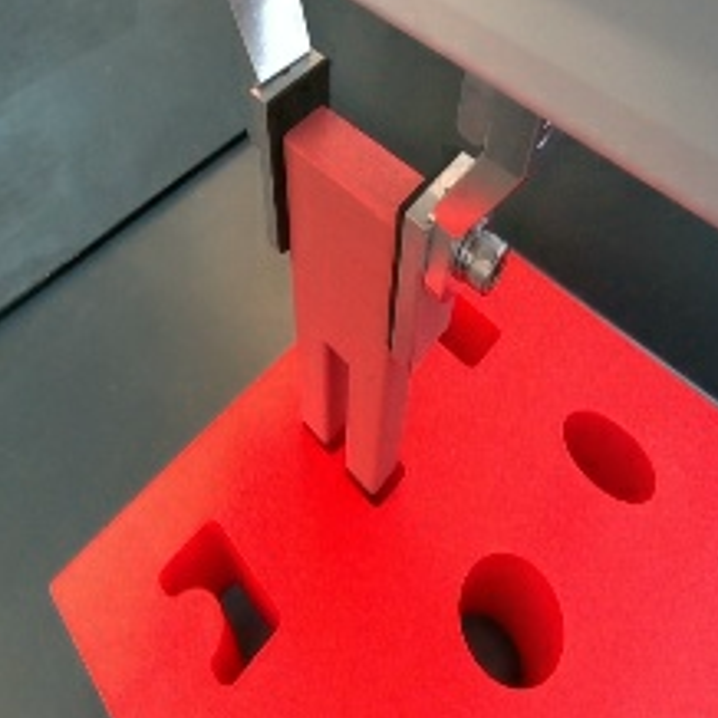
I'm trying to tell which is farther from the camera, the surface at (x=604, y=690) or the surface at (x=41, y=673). Of the surface at (x=604, y=690) and the surface at (x=41, y=673), the one farther from the camera is the surface at (x=41, y=673).
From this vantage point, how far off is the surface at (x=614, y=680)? The surface at (x=614, y=680) is at a depth of 16.7 cm.
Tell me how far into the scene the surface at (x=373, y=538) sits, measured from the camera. Judging by eye, the surface at (x=373, y=538) is 18.7 cm from the camera.
